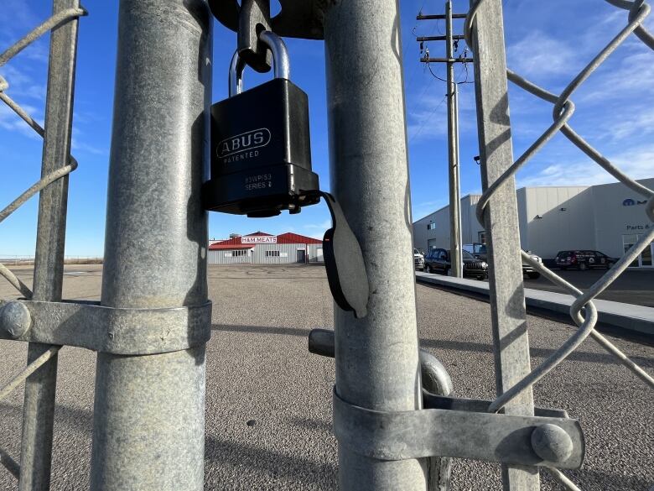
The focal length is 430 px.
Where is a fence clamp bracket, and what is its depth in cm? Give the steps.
Position in the image: (459, 435)
Edge pixels: (334, 425), (583, 442)
Size in the image = √((583 - 334)² + (442 - 425)²) = 250 px
Physical size ≈ 11.1 cm
Depth = focal length · physical size / size in the image = 430 · 11.1 / 250 = 19.1 cm
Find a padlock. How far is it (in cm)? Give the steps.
Position in the image: (262, 143)
Edge pixels: (255, 216), (268, 31)
Size in the image = √((268 - 255)² + (216 - 31)²) = 185 px
Physical size ≈ 8.9 cm
Depth = focal length · physical size / size in the image = 430 · 8.9 / 185 = 20.7 cm
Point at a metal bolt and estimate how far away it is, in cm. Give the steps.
Position in the image: (552, 443)
Edge pixels: (532, 431), (570, 455)
Size in the image = √((570 - 532)² + (455 - 431)²) = 45 px
Physical size ≈ 1.9 cm
Depth = focal length · physical size / size in the image = 430 · 1.9 / 45 = 18.2 cm
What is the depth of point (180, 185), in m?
0.206
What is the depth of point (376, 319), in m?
0.194
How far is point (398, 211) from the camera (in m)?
0.197
